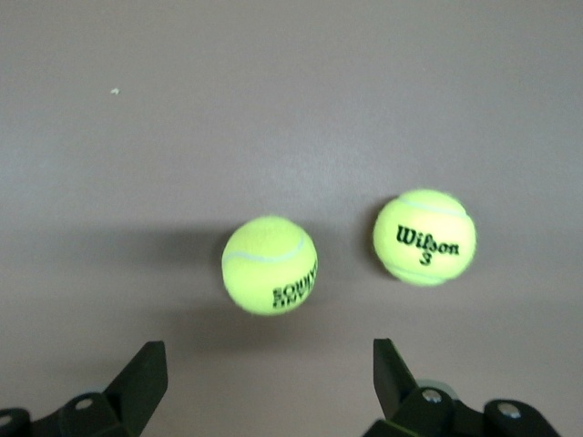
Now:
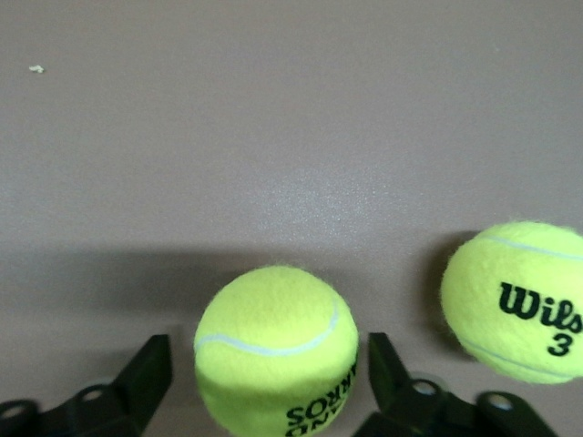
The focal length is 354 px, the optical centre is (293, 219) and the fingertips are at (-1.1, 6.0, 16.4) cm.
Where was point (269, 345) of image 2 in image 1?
[263, 256]
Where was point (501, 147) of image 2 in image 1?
[422, 137]
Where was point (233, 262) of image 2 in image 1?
[244, 217]
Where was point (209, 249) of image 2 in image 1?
[229, 208]
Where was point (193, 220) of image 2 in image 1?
[217, 190]
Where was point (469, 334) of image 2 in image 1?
[384, 256]
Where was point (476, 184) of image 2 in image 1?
[404, 163]
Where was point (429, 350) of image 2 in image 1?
[369, 272]
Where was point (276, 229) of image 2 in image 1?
[271, 195]
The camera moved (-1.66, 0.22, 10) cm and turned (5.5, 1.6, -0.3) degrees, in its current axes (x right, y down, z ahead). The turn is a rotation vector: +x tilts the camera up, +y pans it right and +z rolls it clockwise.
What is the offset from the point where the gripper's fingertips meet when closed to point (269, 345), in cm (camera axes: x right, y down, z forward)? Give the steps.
In image 1: (263, 256)
Lens distortion: small
With the camera's turn undone = (263, 256) rotated by (-5.5, -1.6, 0.3) degrees = (252, 291)
Parallax in y = 291 − 345 = -54 px
Pixels from centre = 291 − 219 = 72 px
Depth = (focal length × move down − pixels from centre × move ahead) / parallax = (354 × 0.22 − 72 × 10) / (-54) = (77.88 − 720) / (-54) = -642.12 / (-54) = 11.9 cm
Right of the camera = (x − centre x) × depth / focal length = (269 − 293) × 11.9 / 354 = -0.8 cm
Down from the camera = (y − centre y) × depth / focal length = (345 − 219) × 11.9 / 354 = 4.2 cm
Offset = (right, down, depth) − fingertips = (-0.8, 4.2, 11.9) − (-1.1, 6.0, 16.4) = (0.3, -1.8, -4.5) cm
Between the fingers? no
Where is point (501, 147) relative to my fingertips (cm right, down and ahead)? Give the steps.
In image 1: (422, 137)
Lens distortion: small
With the camera's turn undone = (422, 137) rotated by (-5.5, -1.6, 0.3) degrees = (409, 173)
Parallax in x = 409 − 501 = -92 px
Pixels from centre = 409 − 293 = 116 px
Depth = (focal length × move right − pixels from centre × move ahead) / parallax = (354 × (-1.66) − 116 × 10) / (-92) = (-587.64 − 1160) / (-92) = -1747.64 / (-92) = 19.0 cm
Right of the camera = (x − centre x) × depth / focal length = (501 − 293) × 19.0 / 354 = 11.2 cm
Down from the camera = (y − centre y) × depth / focal length = (147 − 219) × 19.0 / 354 = -3.9 cm
Offset = (right, down, depth) − fingertips = (11.2, -3.9, 19.0) − (-1.1, 6.0, 16.4) = (12.3, -9.9, 2.6) cm
Between the fingers? no
